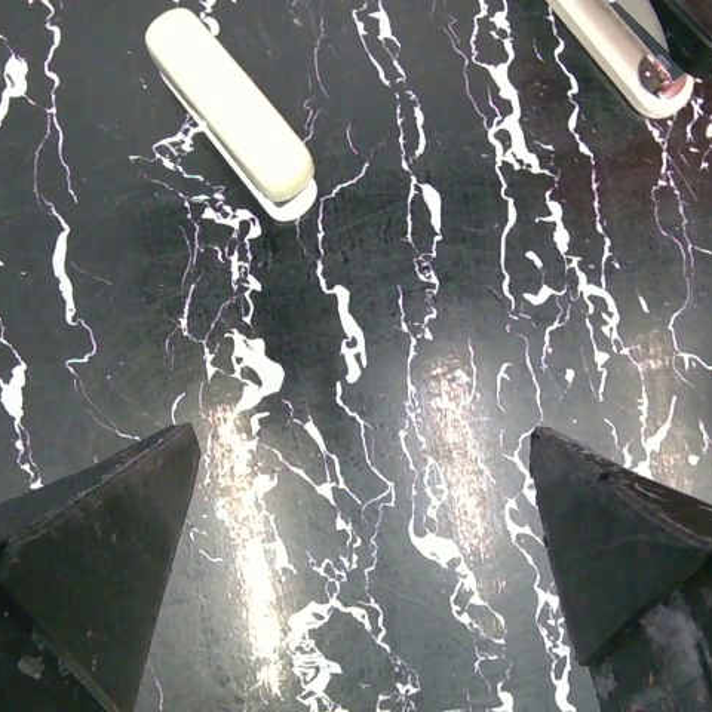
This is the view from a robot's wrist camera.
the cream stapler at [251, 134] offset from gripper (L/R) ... 51 mm to the left
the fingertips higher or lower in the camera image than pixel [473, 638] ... higher
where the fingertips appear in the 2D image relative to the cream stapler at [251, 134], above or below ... below
